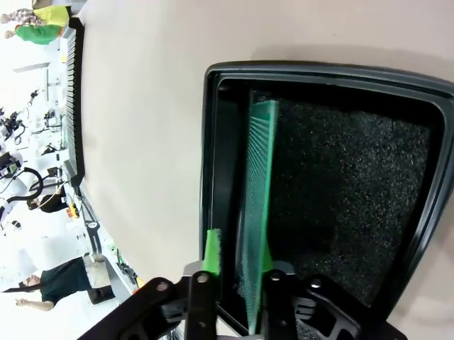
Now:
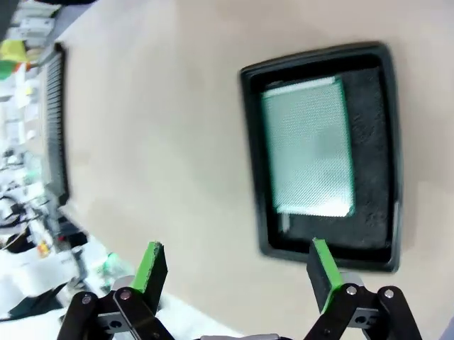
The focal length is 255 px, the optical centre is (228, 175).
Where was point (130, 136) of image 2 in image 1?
[123, 133]
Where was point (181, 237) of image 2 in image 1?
[164, 256]
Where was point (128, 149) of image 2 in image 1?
[122, 147]
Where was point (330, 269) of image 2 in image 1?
on the gripper
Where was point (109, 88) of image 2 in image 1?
[109, 75]
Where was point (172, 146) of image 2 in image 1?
[155, 157]
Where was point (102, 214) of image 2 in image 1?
[106, 204]
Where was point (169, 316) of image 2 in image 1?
hidden
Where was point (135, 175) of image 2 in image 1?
[128, 177]
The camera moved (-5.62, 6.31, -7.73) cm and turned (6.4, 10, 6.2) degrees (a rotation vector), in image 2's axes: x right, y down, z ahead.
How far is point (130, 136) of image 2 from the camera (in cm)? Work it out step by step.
In image 1: (123, 133)
Lens distortion: too large to triangulate
Depth: about 40.9 cm
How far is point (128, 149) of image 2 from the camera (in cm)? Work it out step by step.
In image 1: (122, 147)
Lens distortion: too large to triangulate
Depth: about 41.8 cm
